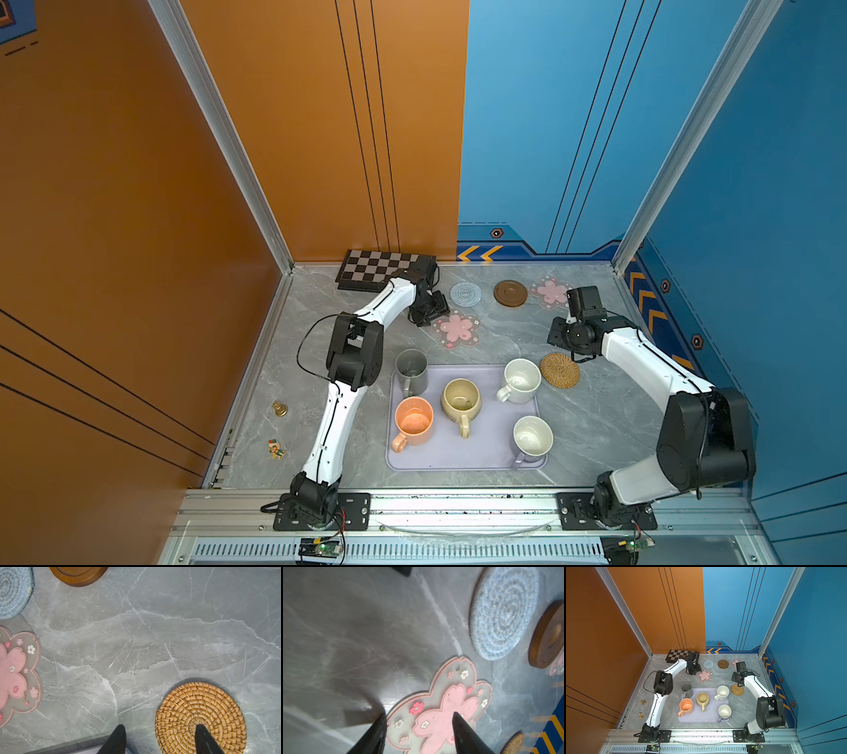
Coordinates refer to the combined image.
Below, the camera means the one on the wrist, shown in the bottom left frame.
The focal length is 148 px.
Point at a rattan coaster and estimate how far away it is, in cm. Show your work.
Location: (201, 707)
Edges: (158, 743), (241, 713)
Size in pixels = √((241 − 158)² + (743 − 713)²) = 88 px
True size ≈ 10.9 cm
Distance from the camera = focal length × true size ÷ size in pixels = 148 × 10.9 ÷ 88 = 18.3 cm
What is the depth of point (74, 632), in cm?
22.7
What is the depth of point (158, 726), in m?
0.191
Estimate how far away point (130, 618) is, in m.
0.213
